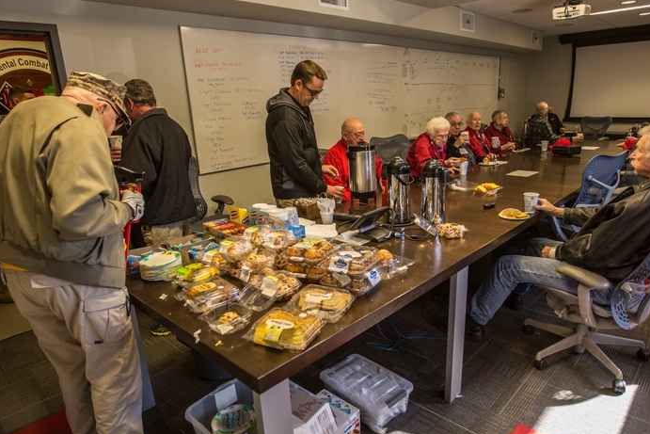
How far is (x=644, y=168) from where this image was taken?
6.35 feet

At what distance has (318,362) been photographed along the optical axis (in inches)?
91.1

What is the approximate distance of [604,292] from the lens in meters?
1.90

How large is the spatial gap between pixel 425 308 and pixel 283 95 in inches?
68.3

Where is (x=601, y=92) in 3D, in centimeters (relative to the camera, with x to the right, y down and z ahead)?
(561, -250, 807)

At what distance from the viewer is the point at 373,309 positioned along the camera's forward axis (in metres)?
1.26

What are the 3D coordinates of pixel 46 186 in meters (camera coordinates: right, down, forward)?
(-0.81, -0.08, 1.25)

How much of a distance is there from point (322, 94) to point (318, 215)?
2.72 m

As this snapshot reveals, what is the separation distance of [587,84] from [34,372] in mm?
9814

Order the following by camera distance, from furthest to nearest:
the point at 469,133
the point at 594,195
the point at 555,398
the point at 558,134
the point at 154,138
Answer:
the point at 558,134 > the point at 469,133 > the point at 594,195 > the point at 154,138 > the point at 555,398

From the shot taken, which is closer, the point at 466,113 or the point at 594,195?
the point at 594,195

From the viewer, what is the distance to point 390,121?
18.2ft

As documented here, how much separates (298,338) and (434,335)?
5.52ft

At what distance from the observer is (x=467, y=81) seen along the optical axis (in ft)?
23.0

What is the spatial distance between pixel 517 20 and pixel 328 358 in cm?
632

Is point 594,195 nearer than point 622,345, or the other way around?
point 622,345

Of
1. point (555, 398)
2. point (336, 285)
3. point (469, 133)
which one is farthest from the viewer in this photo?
point (469, 133)

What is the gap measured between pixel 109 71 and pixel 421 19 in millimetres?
3419

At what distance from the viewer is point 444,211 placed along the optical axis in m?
2.14

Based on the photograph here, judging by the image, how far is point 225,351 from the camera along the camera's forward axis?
1.11 metres

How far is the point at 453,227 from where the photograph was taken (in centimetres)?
189

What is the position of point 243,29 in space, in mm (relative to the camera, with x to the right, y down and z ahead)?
(-738, -1715, 3892)
